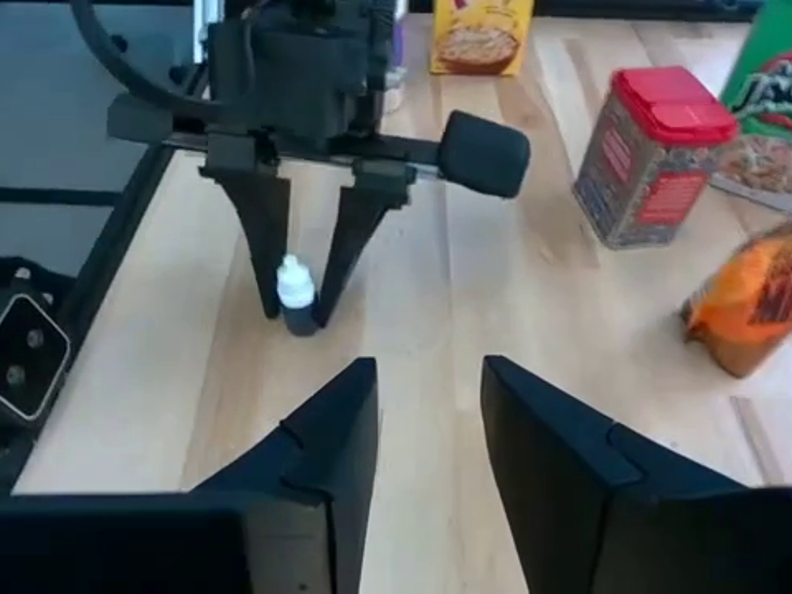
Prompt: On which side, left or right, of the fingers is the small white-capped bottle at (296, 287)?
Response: left

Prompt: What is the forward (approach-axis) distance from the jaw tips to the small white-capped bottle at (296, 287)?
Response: 0.137 m

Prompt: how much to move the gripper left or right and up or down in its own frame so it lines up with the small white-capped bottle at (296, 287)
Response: 0.054 m to the left / 0.028 m down

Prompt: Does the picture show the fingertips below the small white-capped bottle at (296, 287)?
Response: yes

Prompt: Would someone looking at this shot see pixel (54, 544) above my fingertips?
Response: no

